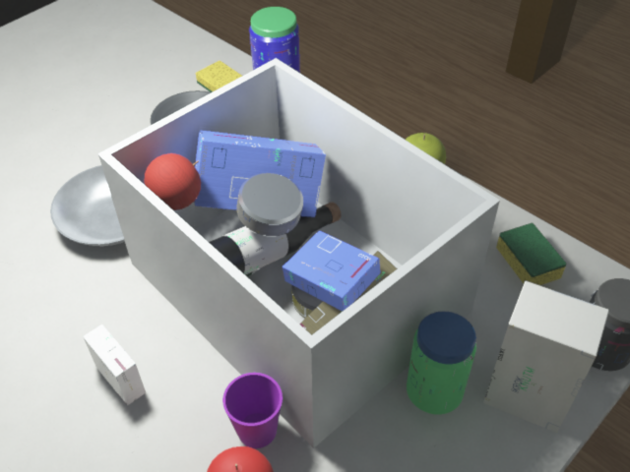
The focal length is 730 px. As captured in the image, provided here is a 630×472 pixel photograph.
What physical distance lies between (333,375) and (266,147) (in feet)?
1.09

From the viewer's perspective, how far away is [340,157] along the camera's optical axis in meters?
1.05

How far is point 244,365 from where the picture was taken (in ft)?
3.02

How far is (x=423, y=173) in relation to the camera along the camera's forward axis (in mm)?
922

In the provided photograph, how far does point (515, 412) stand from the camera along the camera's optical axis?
909 millimetres

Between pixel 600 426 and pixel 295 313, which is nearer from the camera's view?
pixel 295 313

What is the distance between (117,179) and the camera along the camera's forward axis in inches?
36.05

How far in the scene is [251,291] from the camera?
2.532 feet

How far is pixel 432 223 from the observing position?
3.163ft

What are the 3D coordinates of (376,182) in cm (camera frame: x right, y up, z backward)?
(8.5, 7.4, -101.1)

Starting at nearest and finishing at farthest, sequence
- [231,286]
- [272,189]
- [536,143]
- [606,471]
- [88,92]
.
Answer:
[231,286], [272,189], [88,92], [606,471], [536,143]

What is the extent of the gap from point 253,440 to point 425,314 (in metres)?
0.26

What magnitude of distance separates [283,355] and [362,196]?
13.28 inches

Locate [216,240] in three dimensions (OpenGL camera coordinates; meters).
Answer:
(-0.130, -0.006, -0.955)

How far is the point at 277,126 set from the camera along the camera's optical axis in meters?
1.13

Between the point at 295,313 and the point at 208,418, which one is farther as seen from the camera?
the point at 295,313

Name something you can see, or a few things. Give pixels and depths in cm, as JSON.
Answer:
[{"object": "cup", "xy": [253, 406], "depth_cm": 90.5}, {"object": "jar", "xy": [622, 322], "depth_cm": 88.0}, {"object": "can", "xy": [270, 205], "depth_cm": 93.4}, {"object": "box", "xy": [114, 364], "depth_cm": 88.6}]

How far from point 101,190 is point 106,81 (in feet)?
1.04
